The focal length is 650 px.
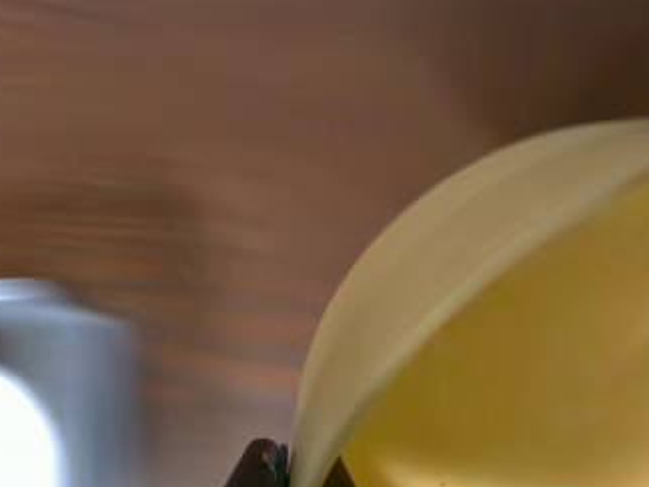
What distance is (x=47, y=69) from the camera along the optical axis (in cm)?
34.9

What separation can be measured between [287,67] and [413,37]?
0.211ft

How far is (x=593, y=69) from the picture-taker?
31.3 centimetres

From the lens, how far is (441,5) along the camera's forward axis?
326mm

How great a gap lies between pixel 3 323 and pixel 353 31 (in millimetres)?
237

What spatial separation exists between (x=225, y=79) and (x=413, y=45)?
0.096 m

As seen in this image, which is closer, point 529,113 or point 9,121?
point 529,113

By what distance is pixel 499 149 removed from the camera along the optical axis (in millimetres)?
313

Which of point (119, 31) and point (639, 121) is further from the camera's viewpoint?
point (119, 31)

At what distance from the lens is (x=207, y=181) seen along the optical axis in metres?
0.330

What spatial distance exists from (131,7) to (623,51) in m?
0.250

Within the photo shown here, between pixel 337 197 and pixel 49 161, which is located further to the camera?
pixel 49 161

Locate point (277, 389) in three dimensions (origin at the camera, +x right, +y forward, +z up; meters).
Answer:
(-0.023, 0.312, -0.071)

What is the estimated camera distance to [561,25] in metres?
0.318

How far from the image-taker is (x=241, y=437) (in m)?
0.311

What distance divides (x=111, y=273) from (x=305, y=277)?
10.2cm

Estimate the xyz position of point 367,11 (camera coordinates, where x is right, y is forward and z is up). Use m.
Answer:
(0.021, 0.330, 0.117)

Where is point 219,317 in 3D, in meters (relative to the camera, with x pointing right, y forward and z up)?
(-0.052, 0.320, -0.037)

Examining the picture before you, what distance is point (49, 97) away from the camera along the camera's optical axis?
13.65 inches

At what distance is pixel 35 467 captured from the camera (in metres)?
0.317

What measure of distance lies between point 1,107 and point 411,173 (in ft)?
0.745
